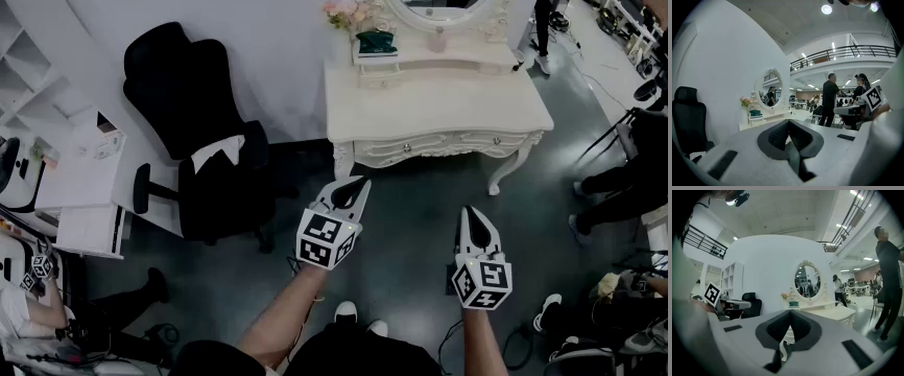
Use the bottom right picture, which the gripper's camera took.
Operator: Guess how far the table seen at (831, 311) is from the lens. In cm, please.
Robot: 55.9 centimeters.
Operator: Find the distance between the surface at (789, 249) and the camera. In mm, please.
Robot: 1052 millimeters.
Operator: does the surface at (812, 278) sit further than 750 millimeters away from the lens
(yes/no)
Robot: Yes.
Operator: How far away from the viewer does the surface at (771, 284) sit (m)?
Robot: 1.014 meters.
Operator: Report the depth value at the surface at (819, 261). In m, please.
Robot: 0.919 meters.
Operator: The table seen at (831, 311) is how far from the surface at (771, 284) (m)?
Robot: 1.062 meters.
